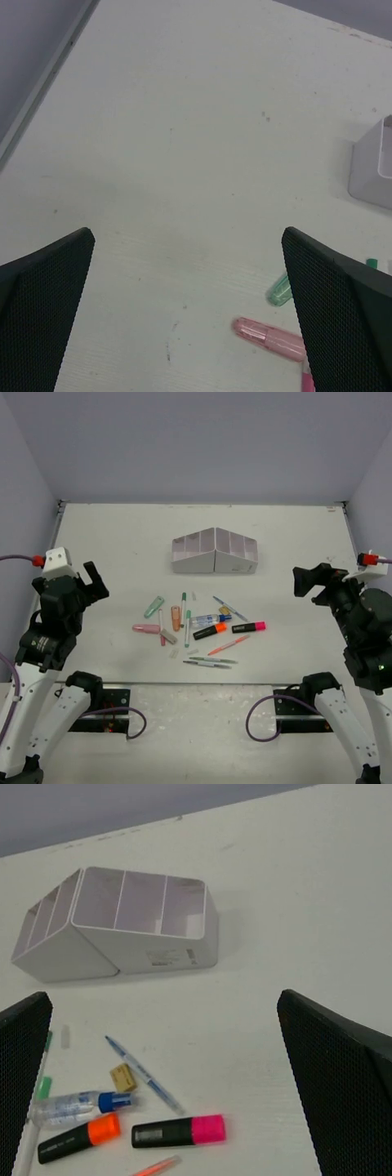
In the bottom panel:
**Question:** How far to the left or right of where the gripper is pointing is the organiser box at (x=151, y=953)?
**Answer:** 2 cm to the left.

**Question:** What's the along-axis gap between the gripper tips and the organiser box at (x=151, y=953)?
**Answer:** 23 cm.

